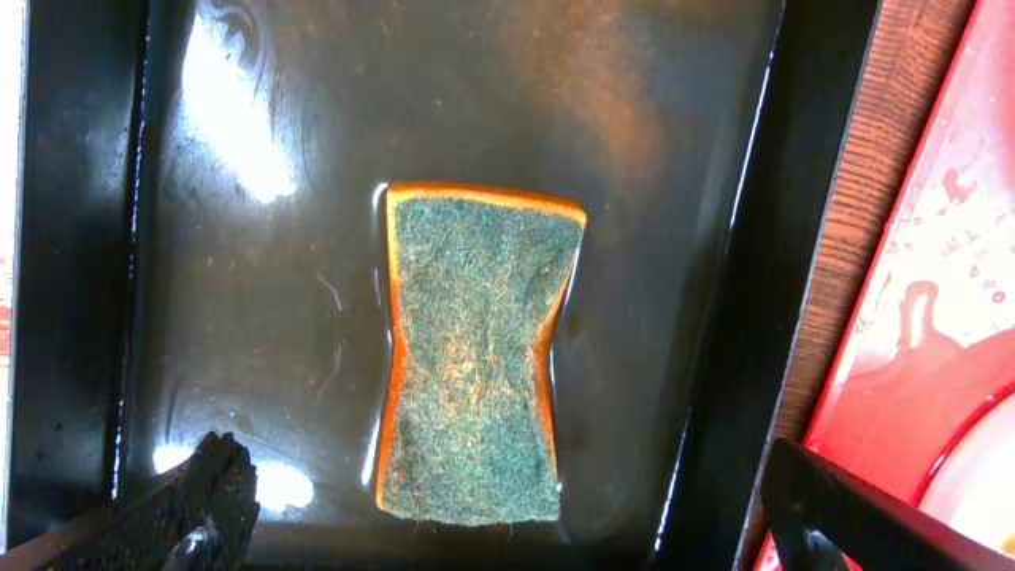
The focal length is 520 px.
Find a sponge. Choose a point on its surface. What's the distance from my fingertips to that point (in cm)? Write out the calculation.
Where the fingertips would meet: at (504, 469), depth ≈ 9.5 cm
Sponge: at (474, 352), depth ≈ 13.5 cm
Ahead = object depth - fingertip depth = 13.5 - 9.5 = 4.0 cm
Right of the fingertips ≈ -0.8 cm
Down from the fingertips ≈ -1.6 cm
Distance = sqrt(ahead^2 + right^2 + down^2) = sqrt(4.0^2 + (-0.8)^2 + (-1.6)^2) = 4.4 cm
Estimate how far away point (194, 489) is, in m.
0.079
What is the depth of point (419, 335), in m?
0.134
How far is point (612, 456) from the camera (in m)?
0.174
